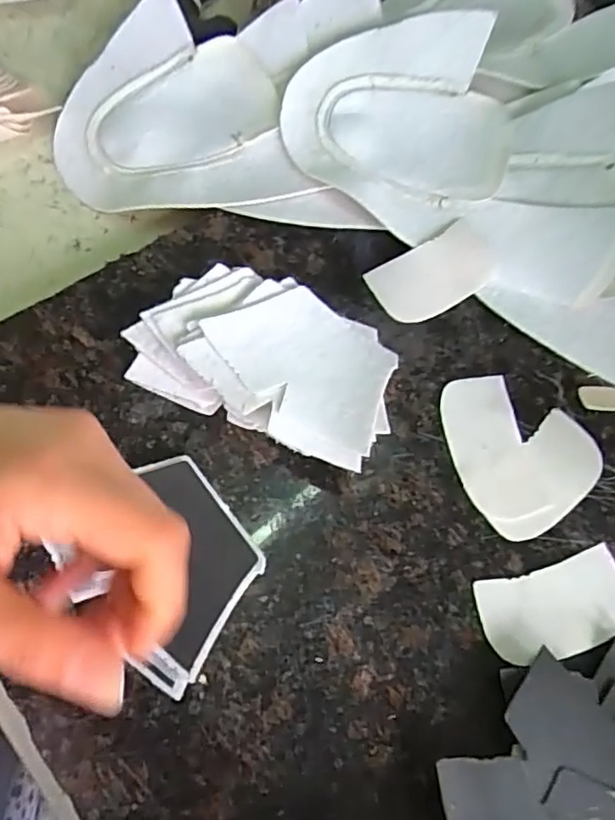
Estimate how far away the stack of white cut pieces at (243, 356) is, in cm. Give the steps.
Edge pixels: (124, 329), (387, 434)
Actual span ~ 15.5 cm
Apparent span = sqrt((387 - 124)**2 + (434 - 329)**2) = 283 px
Focal length ~ 600 px
Depth = focal length * actual span / apparent span = 600 * 15.5 / 283 = 32.9 cm
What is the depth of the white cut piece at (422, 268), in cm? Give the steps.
Edge pixels: (381, 306), (486, 246)
Actual span ~ 7.6 cm
Apparent span = sqrt((486 - 381)**2 + (306 - 246)**2) = 121 px
Depth = focal length * actual span / apparent span = 600 * 7.6 / 121 = 37.7 cm
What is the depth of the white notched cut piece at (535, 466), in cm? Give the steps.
Edge pixels: (445, 386), (571, 511)
Actual span ~ 10.2 cm
Apparent span = sqrt((571 - 445)**2 + (511 - 386)**2) = 177 px
Depth = focal length * actual span / apparent span = 600 * 10.2 / 177 = 34.6 cm
